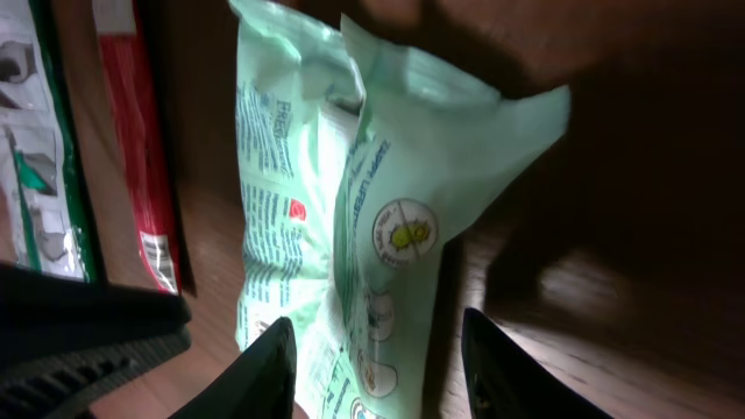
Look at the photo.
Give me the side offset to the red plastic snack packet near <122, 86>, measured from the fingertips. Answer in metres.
0.100 to the left

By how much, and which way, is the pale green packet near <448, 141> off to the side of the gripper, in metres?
0.015 to the right

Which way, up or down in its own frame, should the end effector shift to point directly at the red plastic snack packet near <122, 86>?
up

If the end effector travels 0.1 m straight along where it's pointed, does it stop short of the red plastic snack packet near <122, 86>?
No.

